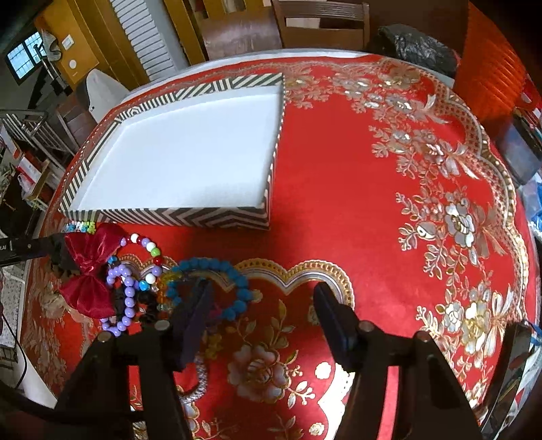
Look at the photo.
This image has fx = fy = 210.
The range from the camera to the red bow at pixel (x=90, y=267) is 6.2 inches.
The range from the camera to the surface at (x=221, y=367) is 5.1 inches.
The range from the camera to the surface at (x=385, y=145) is 7.5 inches.
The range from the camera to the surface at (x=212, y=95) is 10.6 inches.
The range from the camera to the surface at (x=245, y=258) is 6.4 inches.
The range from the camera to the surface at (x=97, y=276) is 6.2 inches.
